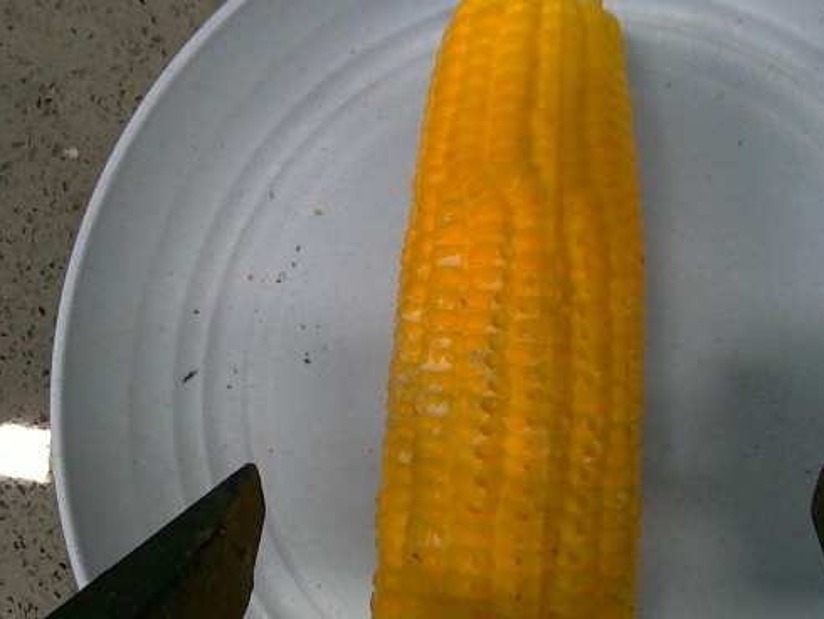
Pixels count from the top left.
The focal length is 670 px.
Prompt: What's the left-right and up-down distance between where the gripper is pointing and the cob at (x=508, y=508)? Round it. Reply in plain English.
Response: 0 cm to the left and 1 cm down in the tool frame.

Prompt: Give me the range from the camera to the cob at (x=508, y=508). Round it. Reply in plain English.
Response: 11 cm, roughly.

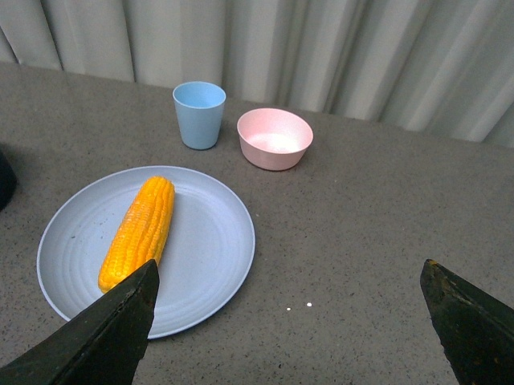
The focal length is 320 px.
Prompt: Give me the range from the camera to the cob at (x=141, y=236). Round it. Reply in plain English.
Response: 32 cm, roughly.

